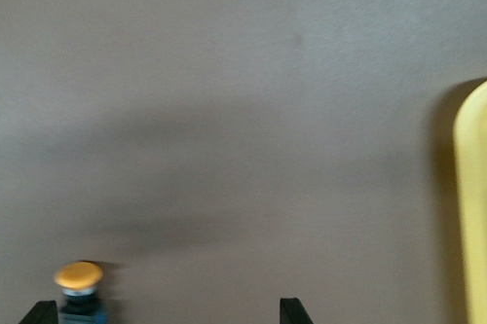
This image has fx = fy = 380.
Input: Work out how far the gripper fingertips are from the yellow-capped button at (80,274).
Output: The yellow-capped button at (80,274) is located 8.2 inches from the end effector's fingertips.
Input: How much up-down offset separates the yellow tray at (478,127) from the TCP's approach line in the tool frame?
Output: In the end effector frame, the vertical misalignment between the approach axis and the yellow tray at (478,127) is 3.0 inches up.
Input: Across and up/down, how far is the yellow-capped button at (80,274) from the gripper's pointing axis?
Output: The sideways and vertical offset from the gripper's axis to the yellow-capped button at (80,274) is 3.6 inches left and 2.3 inches down.
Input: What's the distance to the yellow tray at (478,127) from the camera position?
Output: Relative to the camera, the yellow tray at (478,127) sits at a depth of 11.6 inches.
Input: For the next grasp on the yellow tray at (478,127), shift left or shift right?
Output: Compared with the jaws, the yellow tray at (478,127) is off to the right.
